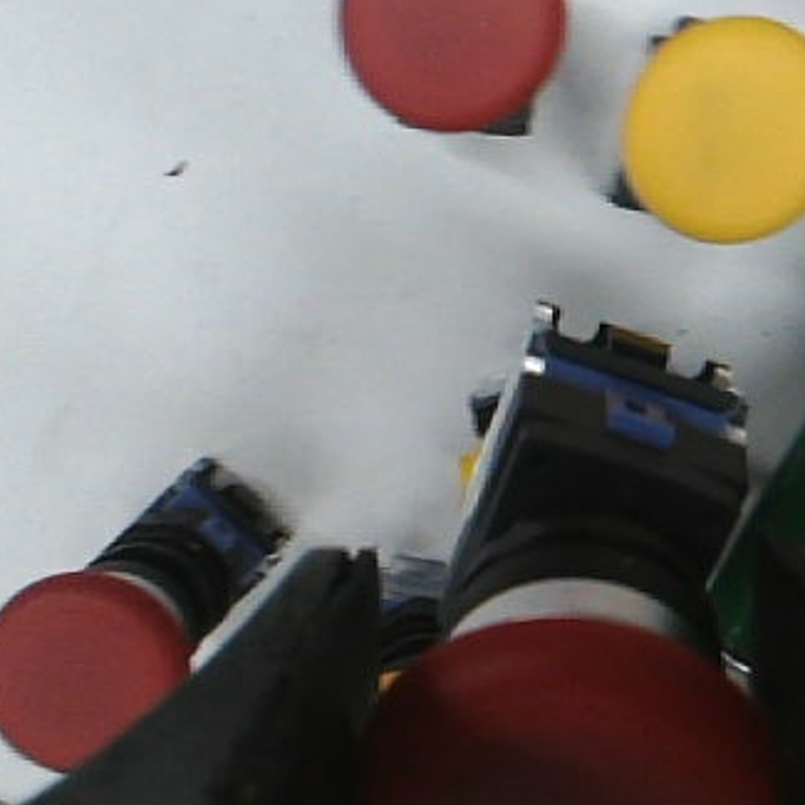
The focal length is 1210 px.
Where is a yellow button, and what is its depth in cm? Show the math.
Position in the image: (734, 142)
Edges: (683, 232), (785, 28)
Apparent size = √((785 - 683)² + (232 - 28)²) = 228 px
Actual size ≈ 3.8 cm
Depth = focal length · actual size / apparent size = 1210 · 3.8 / 228 = 20.2 cm
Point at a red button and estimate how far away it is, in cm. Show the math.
Position in the image: (452, 6)
Edges: (343, 13), (563, 13)
Apparent size = 563 - 343 = 220 px
Actual size ≈ 3.7 cm
Depth = focal length · actual size / apparent size = 1210 · 3.7 / 220 = 20.4 cm
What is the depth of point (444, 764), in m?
0.106
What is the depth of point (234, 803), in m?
0.075
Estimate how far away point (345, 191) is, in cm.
28.1
